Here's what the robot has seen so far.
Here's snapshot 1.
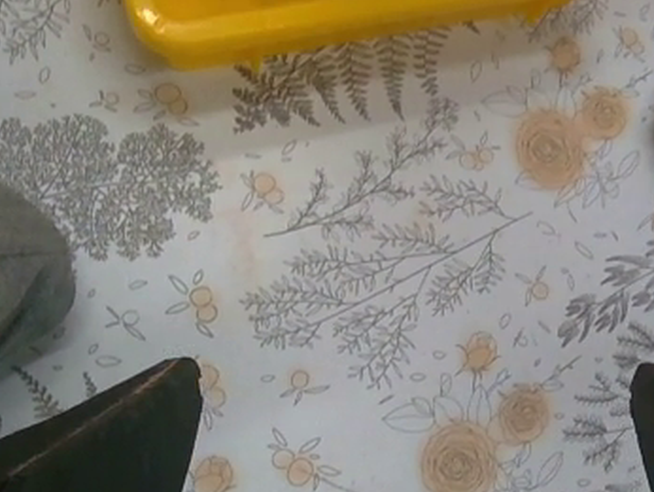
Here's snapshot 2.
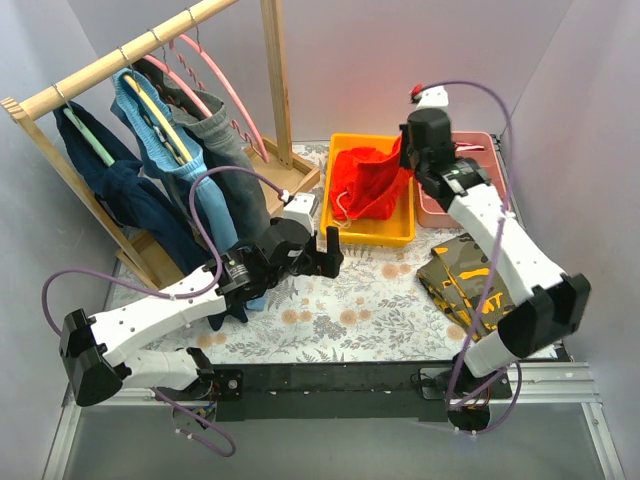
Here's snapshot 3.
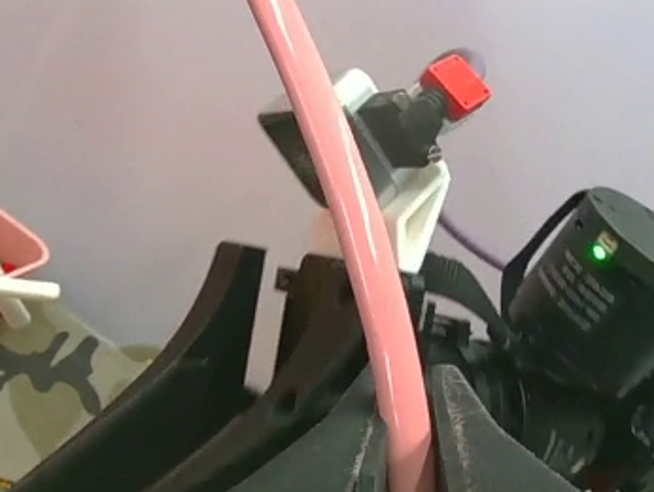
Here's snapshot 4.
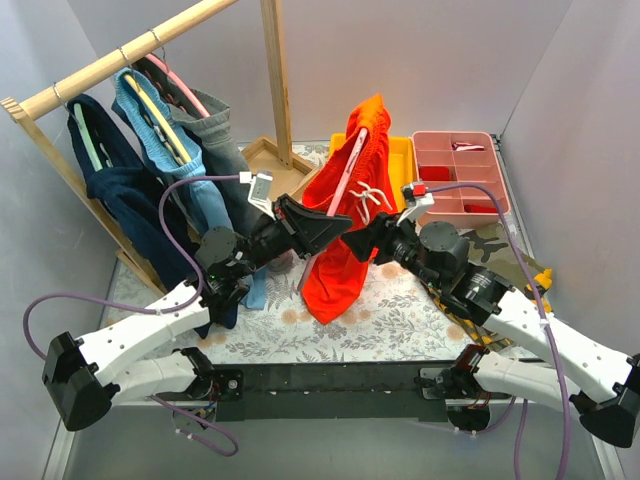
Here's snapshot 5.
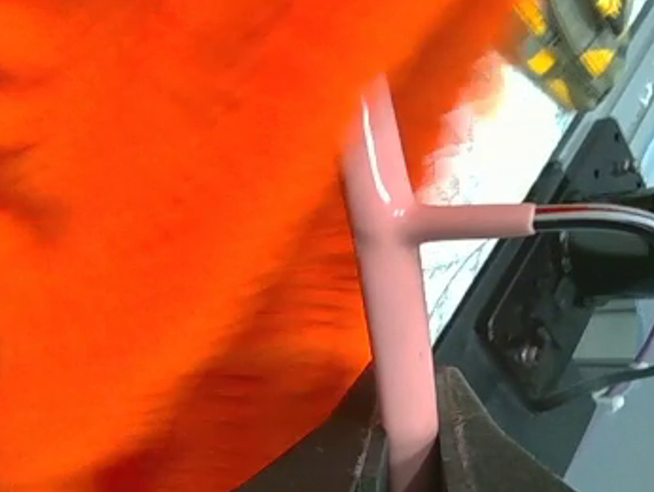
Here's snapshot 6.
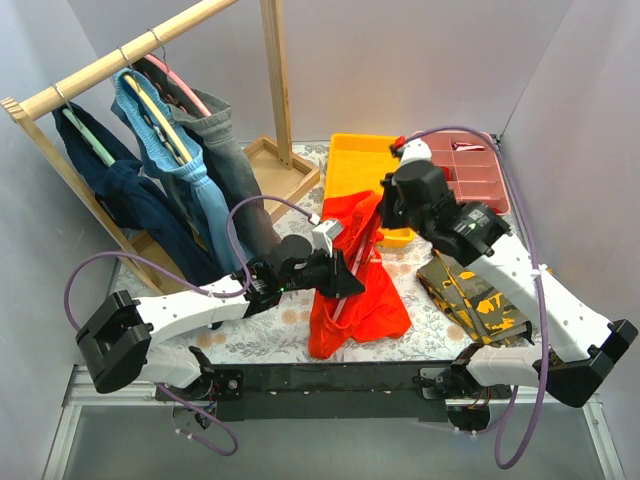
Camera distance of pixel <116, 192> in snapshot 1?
34.8 centimetres.
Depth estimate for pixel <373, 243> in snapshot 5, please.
It's roughly 10.2 centimetres from the lens.
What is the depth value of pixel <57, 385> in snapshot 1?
About 33.0 centimetres.
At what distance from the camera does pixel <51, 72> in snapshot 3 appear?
Pixel <51, 72> in snapshot 3 sits about 74.9 centimetres away.
